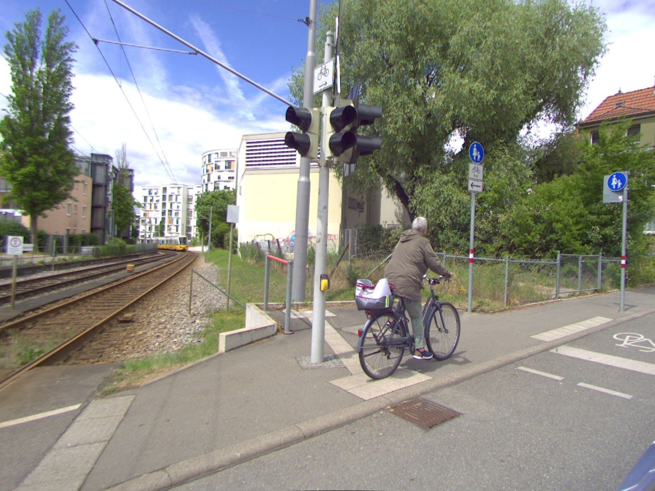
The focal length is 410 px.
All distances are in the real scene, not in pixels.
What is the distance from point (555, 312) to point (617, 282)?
6967 millimetres

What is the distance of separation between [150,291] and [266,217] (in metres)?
19.2

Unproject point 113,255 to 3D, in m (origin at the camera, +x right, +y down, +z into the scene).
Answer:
(-18.82, 0.80, 36.45)

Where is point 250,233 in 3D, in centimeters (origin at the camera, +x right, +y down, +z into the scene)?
(-623, -96, 3328)

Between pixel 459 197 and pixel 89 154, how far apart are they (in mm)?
51303

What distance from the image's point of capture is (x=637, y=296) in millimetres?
11075

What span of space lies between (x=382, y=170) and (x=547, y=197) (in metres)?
9.16

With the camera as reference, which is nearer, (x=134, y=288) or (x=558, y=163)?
(x=134, y=288)

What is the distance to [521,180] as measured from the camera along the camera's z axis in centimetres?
2036

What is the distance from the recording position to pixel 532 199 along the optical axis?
1684 centimetres

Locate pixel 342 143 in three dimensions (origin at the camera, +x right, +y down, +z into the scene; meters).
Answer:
(0.17, -1.13, 4.63)

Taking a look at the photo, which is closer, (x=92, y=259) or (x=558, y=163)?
(x=558, y=163)

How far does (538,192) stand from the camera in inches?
650

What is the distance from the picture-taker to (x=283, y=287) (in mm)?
12922

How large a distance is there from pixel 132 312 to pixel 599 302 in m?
11.2

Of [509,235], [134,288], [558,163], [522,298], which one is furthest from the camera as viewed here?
[558,163]

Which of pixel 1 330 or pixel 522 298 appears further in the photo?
pixel 522 298

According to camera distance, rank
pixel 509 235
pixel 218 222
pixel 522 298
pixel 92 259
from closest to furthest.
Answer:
pixel 522 298 → pixel 509 235 → pixel 92 259 → pixel 218 222

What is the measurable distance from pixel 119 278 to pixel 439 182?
15.5 m

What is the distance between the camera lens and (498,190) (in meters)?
17.8

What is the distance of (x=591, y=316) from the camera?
307 inches

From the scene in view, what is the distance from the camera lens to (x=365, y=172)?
73.7ft

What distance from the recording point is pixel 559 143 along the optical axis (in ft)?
77.3
